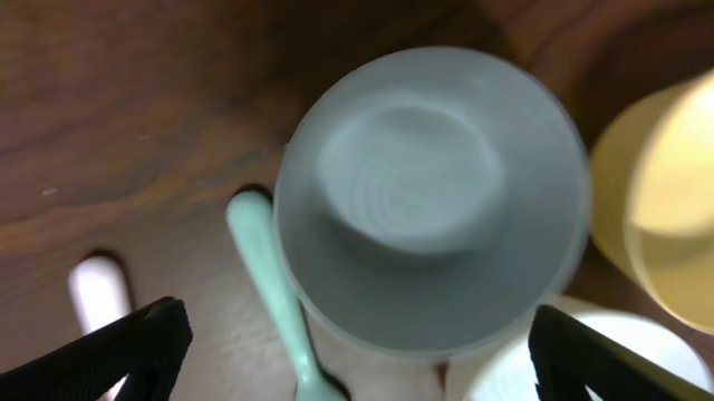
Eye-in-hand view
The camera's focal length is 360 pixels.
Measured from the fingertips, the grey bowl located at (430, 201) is 3.9 inches away.
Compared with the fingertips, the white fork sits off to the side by 4.8 inches to the left.
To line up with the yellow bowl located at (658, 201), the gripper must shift right.
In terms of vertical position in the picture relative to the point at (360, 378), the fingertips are further up.
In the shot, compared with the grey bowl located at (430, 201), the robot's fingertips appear lower.
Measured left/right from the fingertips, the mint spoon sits 1.4 inches to the left.
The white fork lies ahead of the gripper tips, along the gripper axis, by 2.6 inches.
